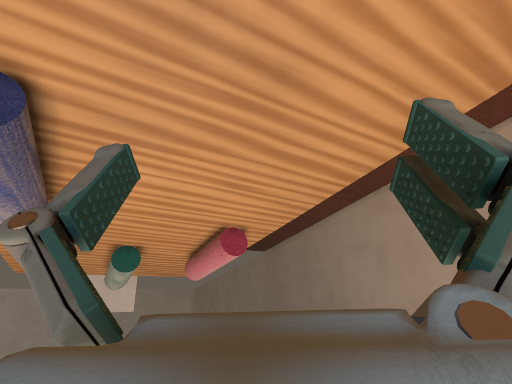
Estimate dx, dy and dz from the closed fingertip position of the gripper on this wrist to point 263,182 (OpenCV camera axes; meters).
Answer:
(0.018, -0.011, 0.714)

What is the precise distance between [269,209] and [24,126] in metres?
0.73

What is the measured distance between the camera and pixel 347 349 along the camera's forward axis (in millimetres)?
36

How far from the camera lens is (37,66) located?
1.480ft

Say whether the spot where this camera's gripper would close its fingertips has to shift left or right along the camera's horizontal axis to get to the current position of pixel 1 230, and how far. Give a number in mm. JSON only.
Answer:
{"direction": "left", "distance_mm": 78}

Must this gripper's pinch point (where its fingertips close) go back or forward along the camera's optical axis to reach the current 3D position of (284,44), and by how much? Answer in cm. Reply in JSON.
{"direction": "forward", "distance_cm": 31.9}

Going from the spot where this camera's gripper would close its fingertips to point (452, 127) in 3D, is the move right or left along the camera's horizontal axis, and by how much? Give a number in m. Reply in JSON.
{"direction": "right", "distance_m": 0.060}

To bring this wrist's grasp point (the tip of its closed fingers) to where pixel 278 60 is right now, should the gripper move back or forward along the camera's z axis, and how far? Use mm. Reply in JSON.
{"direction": "forward", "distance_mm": 344}

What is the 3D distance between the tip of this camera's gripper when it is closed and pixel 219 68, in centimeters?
40.4

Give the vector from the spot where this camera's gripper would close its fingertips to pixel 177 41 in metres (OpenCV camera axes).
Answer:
(-0.123, -0.212, 0.301)

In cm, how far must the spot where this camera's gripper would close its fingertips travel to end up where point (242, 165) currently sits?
62.7

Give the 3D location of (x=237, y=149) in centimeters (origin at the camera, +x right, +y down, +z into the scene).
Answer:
(-4.5, -10.3, 68.7)

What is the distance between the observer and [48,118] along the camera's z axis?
0.55 m

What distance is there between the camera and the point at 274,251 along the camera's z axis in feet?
13.52

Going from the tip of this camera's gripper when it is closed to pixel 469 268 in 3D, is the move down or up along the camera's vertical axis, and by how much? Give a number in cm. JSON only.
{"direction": "down", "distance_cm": 3.1}

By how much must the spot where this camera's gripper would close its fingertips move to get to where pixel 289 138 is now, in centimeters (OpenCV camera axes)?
(7.4, -10.8, 53.4)

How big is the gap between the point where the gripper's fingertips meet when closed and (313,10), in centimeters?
37.4

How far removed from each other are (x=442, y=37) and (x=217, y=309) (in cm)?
583.8

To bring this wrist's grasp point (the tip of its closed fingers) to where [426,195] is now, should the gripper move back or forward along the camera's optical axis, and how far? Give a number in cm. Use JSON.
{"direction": "back", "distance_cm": 2.2}

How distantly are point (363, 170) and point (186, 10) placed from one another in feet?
2.04
